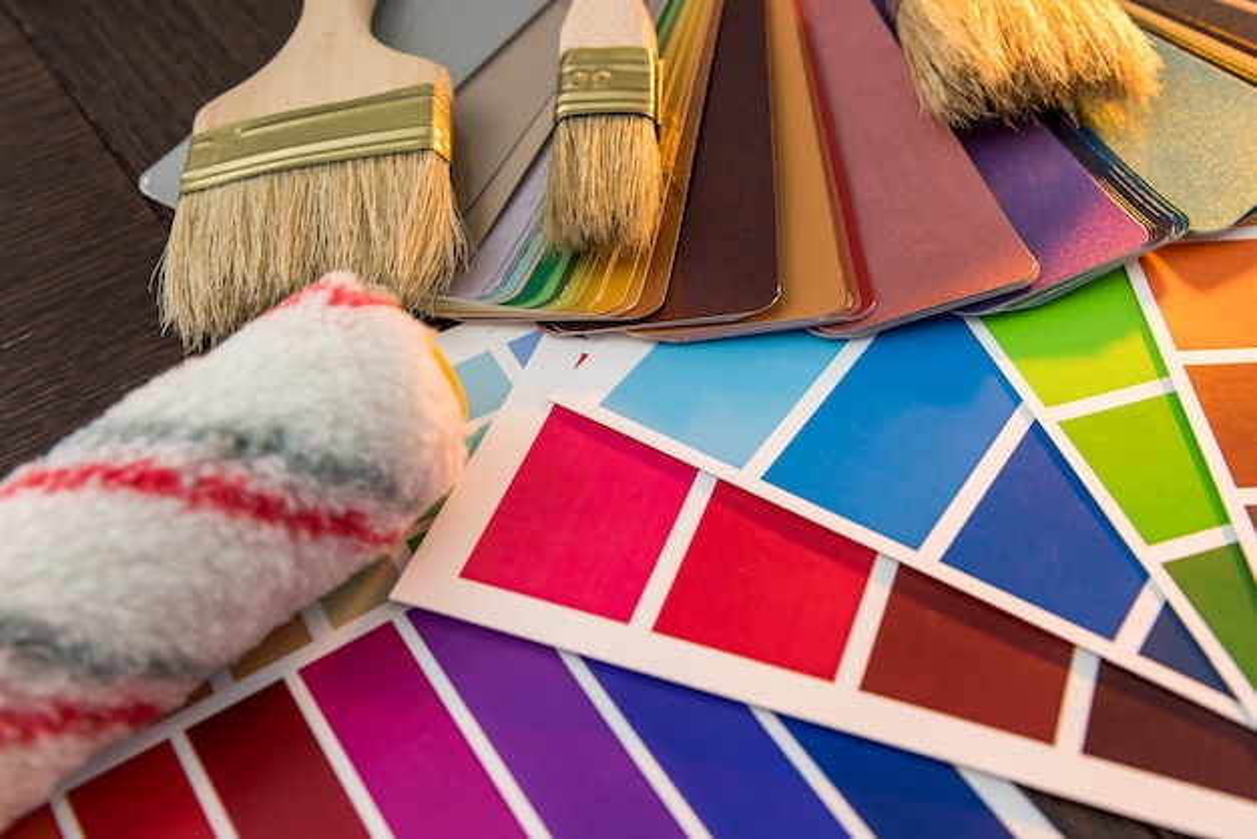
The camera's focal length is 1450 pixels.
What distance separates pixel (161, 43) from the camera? 399 mm.
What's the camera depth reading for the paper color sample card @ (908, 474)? 309 mm.
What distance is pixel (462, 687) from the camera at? 290 mm.
